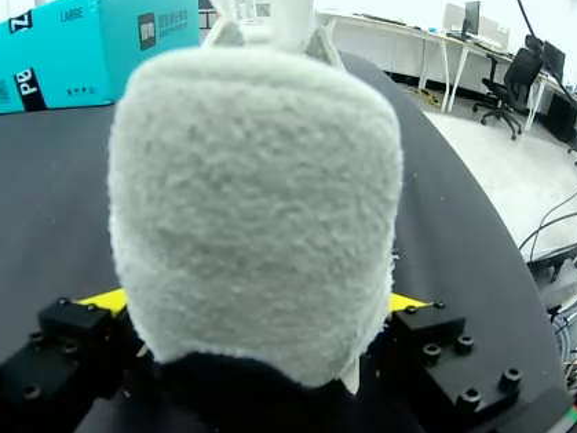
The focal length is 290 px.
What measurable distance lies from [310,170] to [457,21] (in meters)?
3.591

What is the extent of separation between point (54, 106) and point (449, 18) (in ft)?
11.573

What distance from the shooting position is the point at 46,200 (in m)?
0.167

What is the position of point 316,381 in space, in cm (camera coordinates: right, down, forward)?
(0.8, 4.2, 6.5)

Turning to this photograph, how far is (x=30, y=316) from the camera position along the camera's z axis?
0.103 m

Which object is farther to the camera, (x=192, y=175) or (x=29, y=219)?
(x=29, y=219)

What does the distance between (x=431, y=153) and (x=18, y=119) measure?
1.794 ft

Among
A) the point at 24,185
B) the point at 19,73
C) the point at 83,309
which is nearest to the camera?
the point at 83,309

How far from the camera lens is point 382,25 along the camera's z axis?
6.762 feet

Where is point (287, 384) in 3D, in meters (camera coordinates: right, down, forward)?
(0.001, 0.042, 0.064)

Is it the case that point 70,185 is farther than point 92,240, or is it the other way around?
point 70,185

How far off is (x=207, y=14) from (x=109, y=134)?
267.0 centimetres

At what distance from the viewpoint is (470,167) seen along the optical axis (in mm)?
1756

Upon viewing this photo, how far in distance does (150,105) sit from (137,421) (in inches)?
4.66

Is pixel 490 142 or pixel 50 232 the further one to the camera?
pixel 490 142

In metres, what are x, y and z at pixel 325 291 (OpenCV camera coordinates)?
(0.007, 0.015, 0.056)

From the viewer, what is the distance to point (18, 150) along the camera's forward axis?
21.2cm

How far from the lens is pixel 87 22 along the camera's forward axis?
0.217 metres

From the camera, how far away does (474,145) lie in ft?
6.630

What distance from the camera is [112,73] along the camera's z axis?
280 mm

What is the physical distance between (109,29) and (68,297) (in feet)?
1.024

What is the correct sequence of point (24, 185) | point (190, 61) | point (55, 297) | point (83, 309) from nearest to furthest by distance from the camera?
point (190, 61), point (83, 309), point (55, 297), point (24, 185)

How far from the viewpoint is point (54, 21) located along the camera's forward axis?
204 mm
